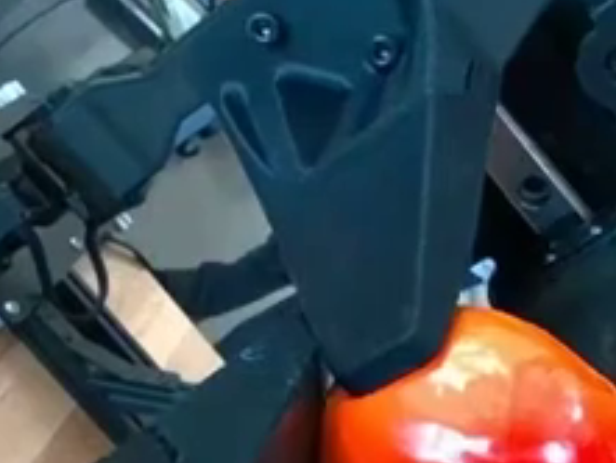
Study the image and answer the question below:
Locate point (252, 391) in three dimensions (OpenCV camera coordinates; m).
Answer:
(-0.005, 0.015, 0.083)

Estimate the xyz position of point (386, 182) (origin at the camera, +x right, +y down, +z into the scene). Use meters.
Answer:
(0.010, -0.006, 0.108)

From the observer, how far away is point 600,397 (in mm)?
86

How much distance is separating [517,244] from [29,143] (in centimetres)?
47.3

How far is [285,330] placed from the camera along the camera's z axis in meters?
0.100

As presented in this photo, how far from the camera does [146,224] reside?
2.531 meters

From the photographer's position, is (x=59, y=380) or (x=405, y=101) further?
(x=59, y=380)

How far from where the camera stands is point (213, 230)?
2.833 m

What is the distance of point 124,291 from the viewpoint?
74.5 centimetres

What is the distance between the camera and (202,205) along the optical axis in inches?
113.20

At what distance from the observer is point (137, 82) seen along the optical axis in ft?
1.842

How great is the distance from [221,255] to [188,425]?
2728 millimetres

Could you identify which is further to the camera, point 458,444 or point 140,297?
point 140,297

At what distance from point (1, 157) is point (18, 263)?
0.242 ft

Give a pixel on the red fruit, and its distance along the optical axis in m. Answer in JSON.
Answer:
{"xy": [483, 458], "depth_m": 0.083}

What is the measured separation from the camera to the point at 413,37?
0.127m

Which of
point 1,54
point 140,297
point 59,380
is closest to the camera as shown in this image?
point 59,380
